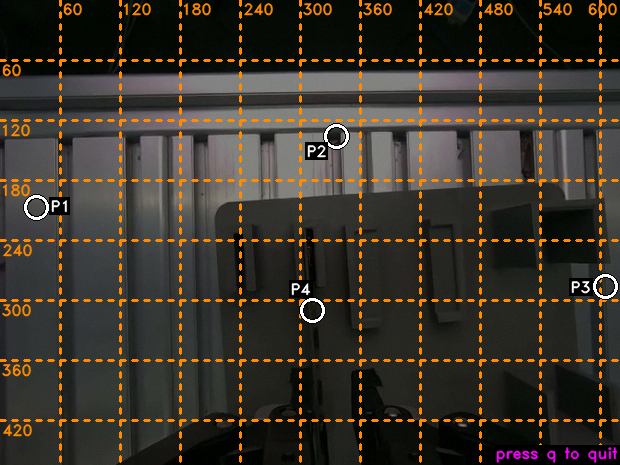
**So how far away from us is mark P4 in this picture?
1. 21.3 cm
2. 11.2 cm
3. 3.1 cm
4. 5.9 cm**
1

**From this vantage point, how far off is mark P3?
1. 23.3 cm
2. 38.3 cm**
1

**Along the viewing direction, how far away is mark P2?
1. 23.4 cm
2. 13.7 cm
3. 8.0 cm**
1

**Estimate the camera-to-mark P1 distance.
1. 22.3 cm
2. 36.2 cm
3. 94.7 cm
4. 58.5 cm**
1

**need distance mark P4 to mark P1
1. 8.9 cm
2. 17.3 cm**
2

